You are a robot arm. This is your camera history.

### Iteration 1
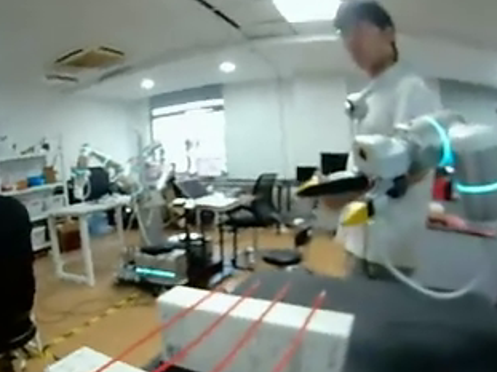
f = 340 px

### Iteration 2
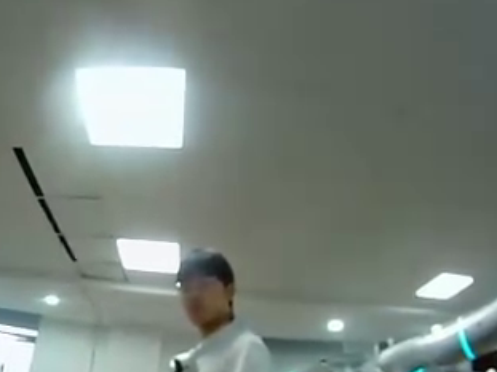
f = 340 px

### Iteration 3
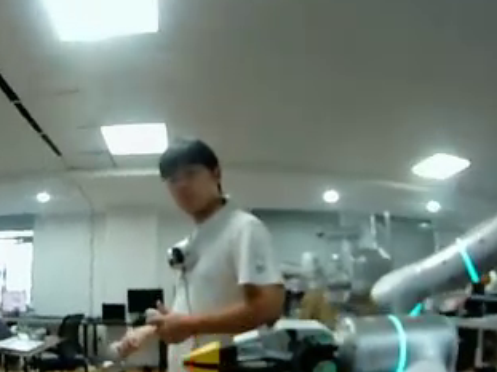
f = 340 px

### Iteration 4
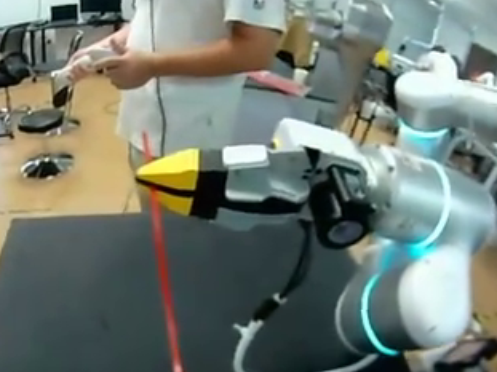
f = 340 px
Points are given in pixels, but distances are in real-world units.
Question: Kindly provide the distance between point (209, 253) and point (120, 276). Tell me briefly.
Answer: 0.17 metres

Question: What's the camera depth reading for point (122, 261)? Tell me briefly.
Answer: Somewhere near 0.53 metres.

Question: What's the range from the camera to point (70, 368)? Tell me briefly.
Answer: 0.35 metres or so.

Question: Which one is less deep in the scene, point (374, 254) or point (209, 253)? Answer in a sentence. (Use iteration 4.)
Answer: Point (374, 254) is in front.

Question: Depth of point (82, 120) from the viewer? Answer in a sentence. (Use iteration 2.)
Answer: It's roughly 1.87 metres from the lens.

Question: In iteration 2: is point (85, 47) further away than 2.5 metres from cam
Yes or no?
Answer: No

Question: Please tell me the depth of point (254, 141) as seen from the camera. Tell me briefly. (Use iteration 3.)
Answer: Somewhere near 3.44 metres.

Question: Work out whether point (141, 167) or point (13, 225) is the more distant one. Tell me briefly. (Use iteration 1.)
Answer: Point (141, 167).

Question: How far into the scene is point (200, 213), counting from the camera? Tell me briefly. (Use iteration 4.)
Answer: 0.27 metres, roughly.

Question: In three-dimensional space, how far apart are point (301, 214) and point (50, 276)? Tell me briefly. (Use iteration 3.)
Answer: Around 3.83 metres, point to point.

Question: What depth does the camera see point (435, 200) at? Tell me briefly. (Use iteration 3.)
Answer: Looks like 5.09 metres.

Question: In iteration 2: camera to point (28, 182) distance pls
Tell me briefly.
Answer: 2.21 metres.

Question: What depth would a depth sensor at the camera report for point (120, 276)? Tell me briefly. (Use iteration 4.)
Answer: 0.50 metres.

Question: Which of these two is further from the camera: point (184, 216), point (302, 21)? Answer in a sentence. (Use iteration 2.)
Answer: Point (184, 216) is the more distant one.

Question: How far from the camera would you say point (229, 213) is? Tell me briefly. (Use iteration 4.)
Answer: Estimated at 0.27 metres.

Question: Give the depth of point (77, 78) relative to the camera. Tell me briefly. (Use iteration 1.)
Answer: 4.27 metres or so.

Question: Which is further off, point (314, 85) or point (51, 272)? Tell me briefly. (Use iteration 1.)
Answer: Looks like point (314, 85).

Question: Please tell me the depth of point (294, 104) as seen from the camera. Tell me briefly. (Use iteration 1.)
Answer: 5.04 metres.

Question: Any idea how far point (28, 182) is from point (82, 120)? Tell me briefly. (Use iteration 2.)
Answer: Around 0.84 metres, point to point.

